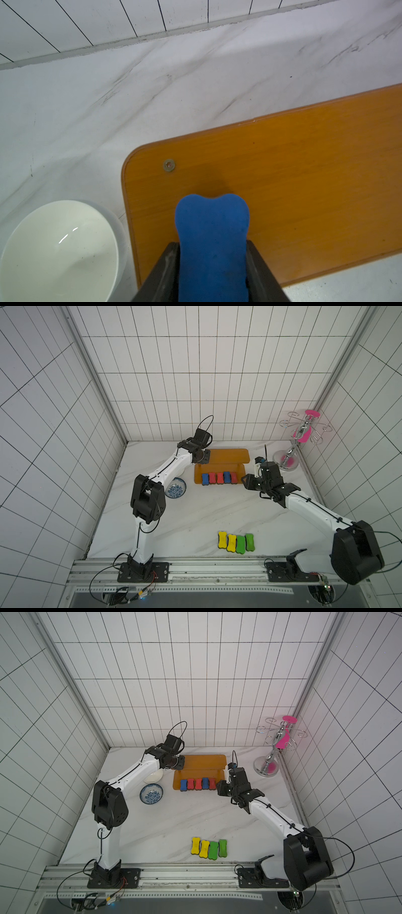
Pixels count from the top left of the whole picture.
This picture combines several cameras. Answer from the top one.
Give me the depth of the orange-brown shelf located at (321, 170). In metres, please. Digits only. 0.107
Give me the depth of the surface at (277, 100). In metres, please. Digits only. 0.256
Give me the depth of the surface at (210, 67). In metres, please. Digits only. 0.266
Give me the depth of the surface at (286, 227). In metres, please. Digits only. 0.100
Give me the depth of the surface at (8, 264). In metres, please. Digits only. 0.176
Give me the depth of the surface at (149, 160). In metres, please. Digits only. 0.105
